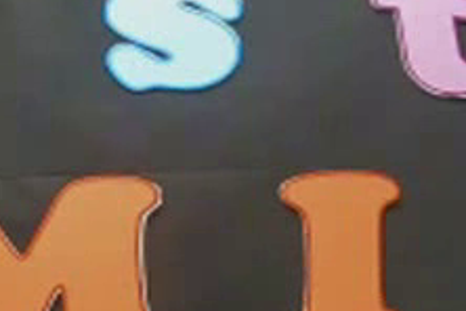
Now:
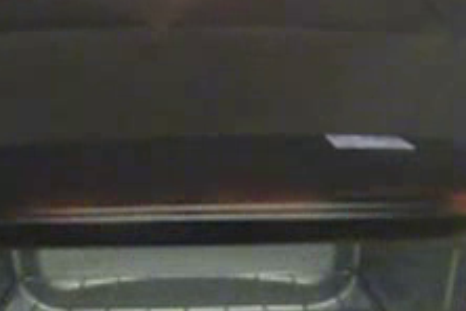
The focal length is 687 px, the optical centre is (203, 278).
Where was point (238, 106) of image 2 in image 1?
out of view
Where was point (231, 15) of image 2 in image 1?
out of view
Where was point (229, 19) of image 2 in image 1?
out of view
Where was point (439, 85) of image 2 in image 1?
out of view
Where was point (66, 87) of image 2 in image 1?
out of view
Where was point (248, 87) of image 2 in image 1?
out of view
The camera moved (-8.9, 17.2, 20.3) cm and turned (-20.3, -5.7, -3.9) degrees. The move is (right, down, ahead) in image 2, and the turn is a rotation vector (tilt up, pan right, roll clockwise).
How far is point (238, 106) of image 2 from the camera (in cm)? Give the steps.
Match in image 1: out of view, so can't triangulate
Depth by eye ≈ 73.7 cm
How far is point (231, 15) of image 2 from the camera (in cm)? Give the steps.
Match in image 1: out of view, so can't triangulate
Depth by eye ≈ 69.7 cm
